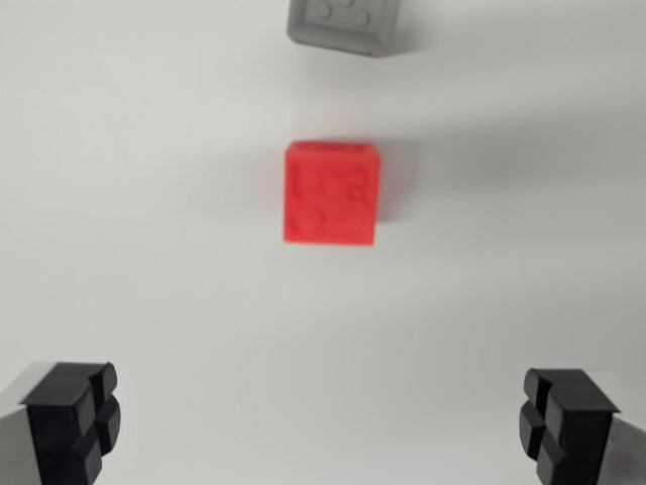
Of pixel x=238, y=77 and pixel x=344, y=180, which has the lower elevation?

Pixel x=238, y=77.

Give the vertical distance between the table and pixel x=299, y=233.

5.6cm.

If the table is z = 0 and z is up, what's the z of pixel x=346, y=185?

5.2cm.

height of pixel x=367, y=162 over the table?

5.2cm.

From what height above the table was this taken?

34.1cm.

